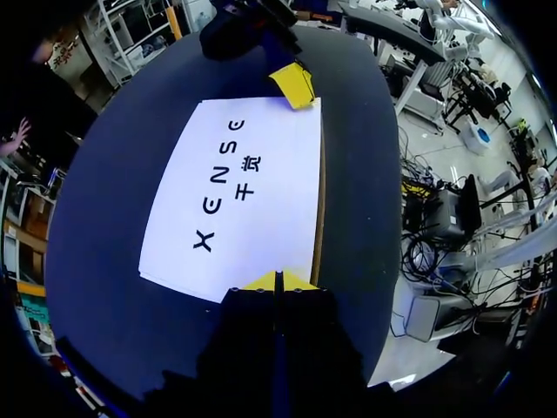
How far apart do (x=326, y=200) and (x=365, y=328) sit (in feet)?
0.448

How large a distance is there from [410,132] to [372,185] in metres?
1.542

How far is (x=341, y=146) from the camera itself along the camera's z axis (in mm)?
200

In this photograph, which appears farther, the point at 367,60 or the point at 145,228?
the point at 367,60

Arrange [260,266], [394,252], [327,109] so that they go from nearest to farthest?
1. [260,266]
2. [394,252]
3. [327,109]

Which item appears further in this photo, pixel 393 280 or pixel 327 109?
pixel 327 109

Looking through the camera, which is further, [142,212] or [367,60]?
[367,60]

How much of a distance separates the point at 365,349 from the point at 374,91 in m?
0.369

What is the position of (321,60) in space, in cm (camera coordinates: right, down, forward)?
(8.2, -28.4, 27.4)

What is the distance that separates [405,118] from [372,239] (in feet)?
5.551

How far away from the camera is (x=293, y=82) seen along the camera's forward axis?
13.2 centimetres

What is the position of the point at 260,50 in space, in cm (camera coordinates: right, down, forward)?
(-4.2, -33.3, 29.2)

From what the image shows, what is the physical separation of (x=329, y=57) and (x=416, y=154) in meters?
1.283

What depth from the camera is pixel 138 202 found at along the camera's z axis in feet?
0.586

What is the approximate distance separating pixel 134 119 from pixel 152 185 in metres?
0.182

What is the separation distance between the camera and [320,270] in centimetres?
15.5

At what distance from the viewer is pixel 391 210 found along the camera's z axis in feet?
0.574

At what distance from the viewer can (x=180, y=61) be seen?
303mm

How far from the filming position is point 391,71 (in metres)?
1.219

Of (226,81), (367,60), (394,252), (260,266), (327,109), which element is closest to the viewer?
(260,266)

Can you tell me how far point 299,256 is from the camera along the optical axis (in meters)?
0.132

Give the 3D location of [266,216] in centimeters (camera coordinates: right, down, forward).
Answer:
(-1.0, 0.9, 14.0)

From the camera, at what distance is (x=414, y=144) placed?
1.152 meters
